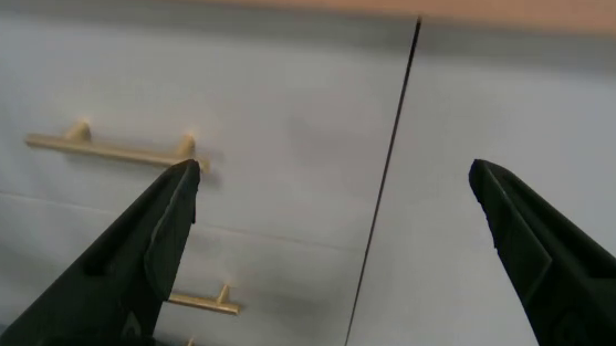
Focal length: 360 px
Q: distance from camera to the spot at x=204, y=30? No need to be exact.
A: The distance from the camera to the spot at x=204, y=30 comes out to 20 centimetres.
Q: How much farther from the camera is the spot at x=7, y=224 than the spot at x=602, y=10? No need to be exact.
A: The spot at x=7, y=224 is more remote from the camera than the spot at x=602, y=10 by 24 centimetres.
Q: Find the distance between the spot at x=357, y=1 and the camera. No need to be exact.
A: Measured from the camera, the spot at x=357, y=1 is 17 centimetres away.
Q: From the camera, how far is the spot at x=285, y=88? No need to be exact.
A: The camera is separated from the spot at x=285, y=88 by 22 centimetres.
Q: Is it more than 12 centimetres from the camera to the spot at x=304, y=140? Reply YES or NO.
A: YES
